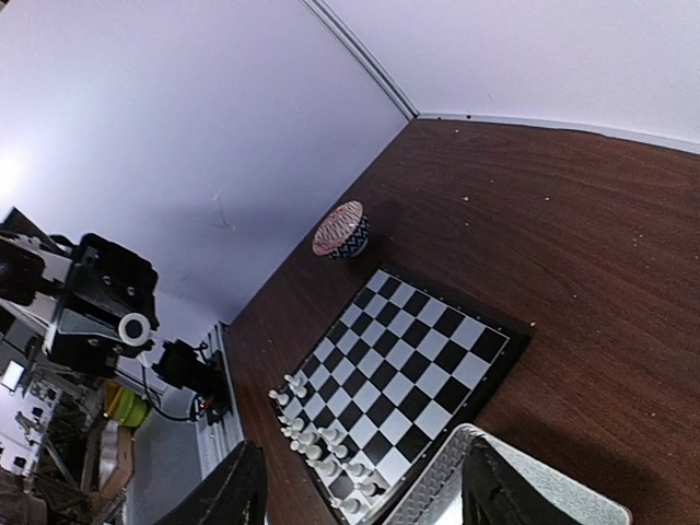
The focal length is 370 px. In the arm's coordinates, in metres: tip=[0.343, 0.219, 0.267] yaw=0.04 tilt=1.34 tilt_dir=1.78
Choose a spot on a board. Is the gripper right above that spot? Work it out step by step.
Board: at (411, 360)
Spot straight below the gripper: (549, 517)
Offset right in the image ~ -0.104 m
Offset up in the image ~ 0.206 m
Image right, in the arm's axes = (cos(yaw), sin(yaw)) = (cos(0.04), sin(0.04)) = (0.999, 0.040)
Image up, in the arm's axes = (-sin(yaw), cos(yaw)) = (-0.040, 0.999)
Move = offset right * image right + offset up * image up = -0.104 * (0.999, 0.040) + 0.206 * (-0.040, 0.999) = (-0.112, 0.202) m
Goal = tip + move = (0.343, 0.219) + (-0.112, 0.202) = (0.231, 0.421) m
Distance to move = sqrt((-0.112)**2 + 0.202**2) = 0.231 m
Lined up (within 0.02 m)? 0.231 >= 0.02, so no
